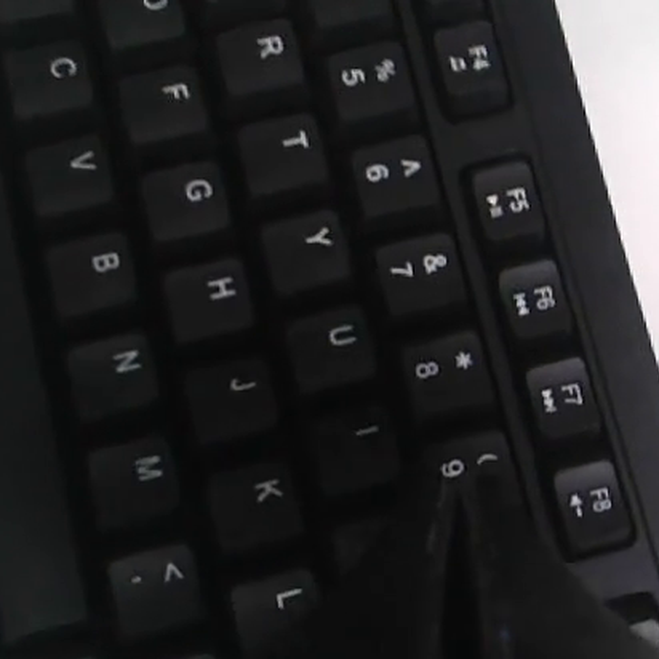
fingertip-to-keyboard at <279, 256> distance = 64 millimeters
